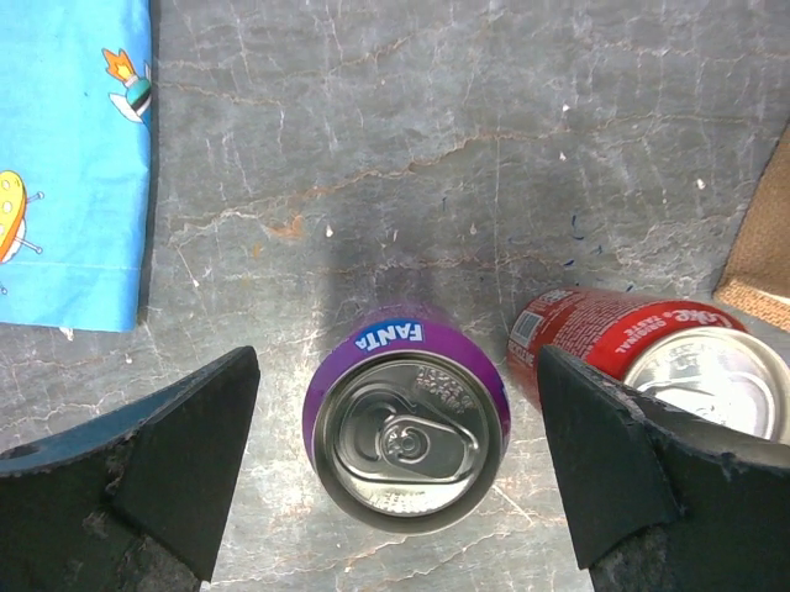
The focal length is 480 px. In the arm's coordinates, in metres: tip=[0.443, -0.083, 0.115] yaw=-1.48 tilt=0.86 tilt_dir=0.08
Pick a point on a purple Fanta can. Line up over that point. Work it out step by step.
Purple Fanta can: at (407, 432)
Spot straight below the gripper: (394, 357)
Error right in the image: about 0.004 m
Error up in the image: about -0.019 m
Image right, in the arm's axes = (cos(yaw), sin(yaw)) = (cos(-1.48), sin(-1.48)) = (0.091, -0.996)
Image up, in the arm's axes = (-sin(yaw), cos(yaw)) = (0.996, 0.091)
Move = error right * image right + error up * image up = 0.004 * (0.091, -0.996) + (-0.019) * (0.996, 0.091) = (-0.019, -0.006) m
Target = tip + move = (0.443, -0.083) + (-0.019, -0.006) = (0.424, -0.089) m
Length of the move = sqrt((-0.019)^2 + (-0.006)^2) = 0.01992 m
Lined up before moving (within 0.02 m)? 0.01992 < 0.02, so yes
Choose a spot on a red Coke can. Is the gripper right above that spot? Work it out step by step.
Red Coke can: at (642, 345)
Spot straight below the gripper: (394, 357)
Error right in the image: about 0.071 m
Error up in the image: about 0.005 m
Image right, in the arm's axes = (cos(yaw), sin(yaw)) = (cos(-1.48), sin(-1.48)) = (0.091, -0.996)
Image up, in the arm's axes = (-sin(yaw), cos(yaw)) = (0.996, 0.091)
Move = error right * image right + error up * image up = 0.071 * (0.091, -0.996) + 0.005 * (0.996, 0.091) = (0.011, -0.070) m
Target = tip + move = (0.443, -0.083) + (0.011, -0.070) = (0.454, -0.153) m
Length of the move = sqrt(0.011^2 + (-0.070)^2) = 0.071 m
Lined up (within 0.02 m)? 0.071 >= 0.02, so no
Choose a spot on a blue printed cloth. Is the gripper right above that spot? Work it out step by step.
Blue printed cloth: at (68, 160)
Spot straight below the gripper: (394, 357)
Error right in the image: about -0.156 m
Error up in the image: about 0.082 m
Image right, in the arm's axes = (cos(yaw), sin(yaw)) = (cos(-1.48), sin(-1.48)) = (0.091, -0.996)
Image up, in the arm's axes = (-sin(yaw), cos(yaw)) = (0.996, 0.091)
Move = error right * image right + error up * image up = -0.156 * (0.091, -0.996) + 0.082 * (0.996, 0.091) = (0.067, 0.163) m
Target = tip + move = (0.443, -0.083) + (0.067, 0.163) = (0.510, 0.080) m
Length of the move = sqrt(0.067^2 + 0.163^2) = 0.176 m
Lined up (within 0.02 m)? 0.176 >= 0.02, so no
